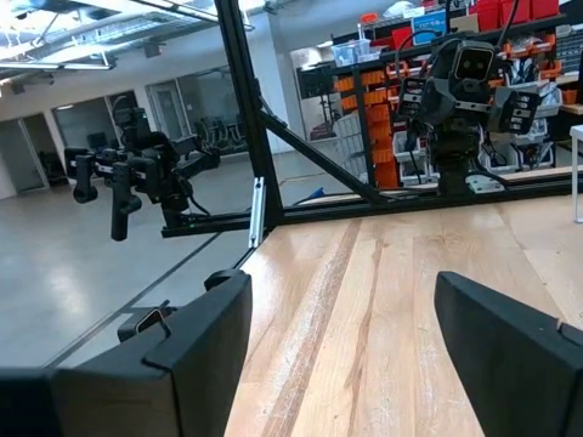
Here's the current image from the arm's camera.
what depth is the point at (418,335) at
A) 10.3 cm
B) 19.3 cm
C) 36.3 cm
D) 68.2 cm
C)
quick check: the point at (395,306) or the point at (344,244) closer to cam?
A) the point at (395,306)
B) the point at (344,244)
A)
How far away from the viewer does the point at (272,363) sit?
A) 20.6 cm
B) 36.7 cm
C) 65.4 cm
B)
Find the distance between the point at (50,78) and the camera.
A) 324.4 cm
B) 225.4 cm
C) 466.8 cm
C)
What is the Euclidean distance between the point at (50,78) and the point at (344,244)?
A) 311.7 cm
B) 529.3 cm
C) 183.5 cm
B)
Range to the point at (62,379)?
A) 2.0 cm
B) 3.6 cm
B)
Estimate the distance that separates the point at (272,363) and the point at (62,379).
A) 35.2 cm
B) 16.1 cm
A)
